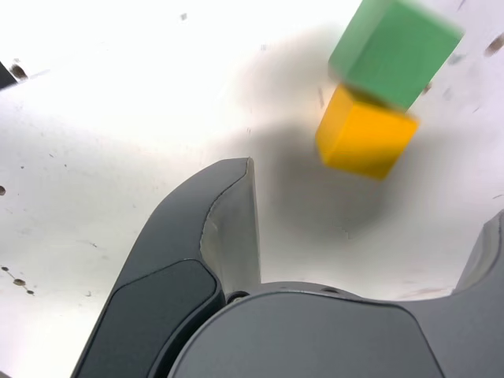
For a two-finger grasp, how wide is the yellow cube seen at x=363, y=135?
approximately 5.1cm
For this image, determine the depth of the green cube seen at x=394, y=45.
approximately 14.6cm
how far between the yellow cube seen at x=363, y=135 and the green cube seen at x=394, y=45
approximately 4.6cm
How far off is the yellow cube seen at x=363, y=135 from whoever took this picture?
approximately 16.7cm
